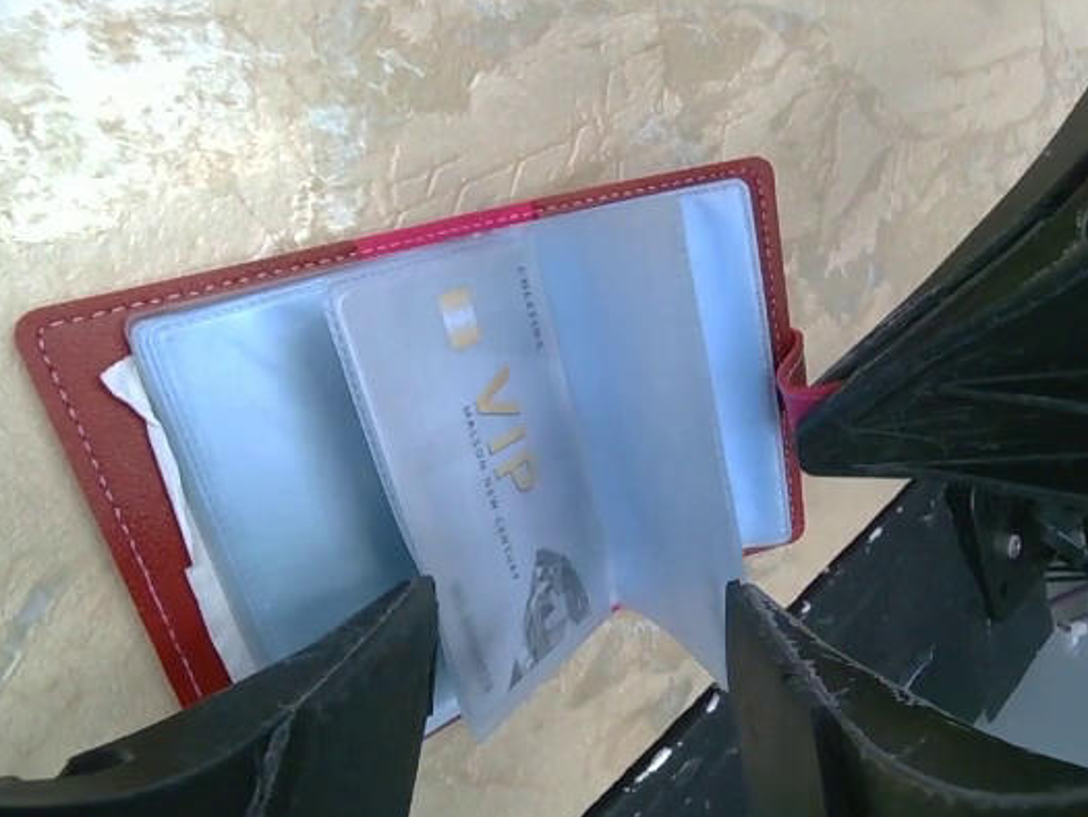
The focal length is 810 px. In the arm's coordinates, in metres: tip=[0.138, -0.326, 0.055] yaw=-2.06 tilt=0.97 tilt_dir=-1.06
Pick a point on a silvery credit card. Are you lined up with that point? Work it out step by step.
Silvery credit card: at (490, 502)
Going straight down, the gripper lands at: (517, 580)
Error right in the image ≈ -0.007 m
Error up in the image ≈ 0.017 m
Image right, in the arm's axes = (cos(yaw), sin(yaw)) = (cos(-2.06), sin(-2.06)) = (-0.470, -0.883)
Image up, in the arm's axes = (-sin(yaw), cos(yaw)) = (0.883, -0.470)
Move = error right * image right + error up * image up = -0.007 * (-0.470, -0.883) + 0.017 * (0.883, -0.470) = (0.018, -0.002) m
Goal = tip + move = (0.138, -0.326) + (0.018, -0.002) = (0.156, -0.328) m
Distance to move = sqrt(0.018^2 + (-0.002)^2) = 0.018 m
Lined up (within 0.02 m)? 0.018 < 0.02, so yes
